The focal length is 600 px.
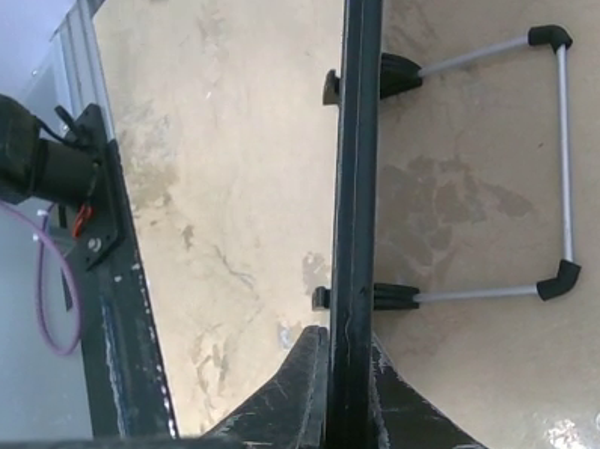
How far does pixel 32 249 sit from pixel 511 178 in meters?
0.612

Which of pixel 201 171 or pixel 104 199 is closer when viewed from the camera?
pixel 201 171

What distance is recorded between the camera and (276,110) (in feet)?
1.634

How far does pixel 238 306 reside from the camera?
18.67 inches

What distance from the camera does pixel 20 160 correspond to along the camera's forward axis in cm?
58.5

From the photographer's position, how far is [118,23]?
743mm

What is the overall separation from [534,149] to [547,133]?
1.2 centimetres

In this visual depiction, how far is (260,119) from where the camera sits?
1.679 ft

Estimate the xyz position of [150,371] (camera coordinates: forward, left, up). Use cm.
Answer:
(53.4, 13.4, -13.2)

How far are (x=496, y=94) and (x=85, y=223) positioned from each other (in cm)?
47.0

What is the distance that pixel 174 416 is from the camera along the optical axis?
1.640ft

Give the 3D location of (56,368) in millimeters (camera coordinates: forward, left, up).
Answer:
(645, 260, -155)

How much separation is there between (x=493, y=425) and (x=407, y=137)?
0.631 feet

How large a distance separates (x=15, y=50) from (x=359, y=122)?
890 mm

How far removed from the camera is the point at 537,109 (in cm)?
33.7

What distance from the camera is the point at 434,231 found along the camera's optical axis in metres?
0.365

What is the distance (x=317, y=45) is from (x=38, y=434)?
0.496 m

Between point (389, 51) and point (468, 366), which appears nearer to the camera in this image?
point (468, 366)

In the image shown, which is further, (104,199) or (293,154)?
(104,199)

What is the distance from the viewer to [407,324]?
36.2 centimetres

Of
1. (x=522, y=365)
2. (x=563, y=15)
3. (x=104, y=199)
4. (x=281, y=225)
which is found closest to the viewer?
(x=522, y=365)

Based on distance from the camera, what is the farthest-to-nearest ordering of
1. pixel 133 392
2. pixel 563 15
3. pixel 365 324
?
pixel 133 392
pixel 563 15
pixel 365 324

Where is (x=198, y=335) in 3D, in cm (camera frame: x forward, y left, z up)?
(50.2, 8.5, -9.4)
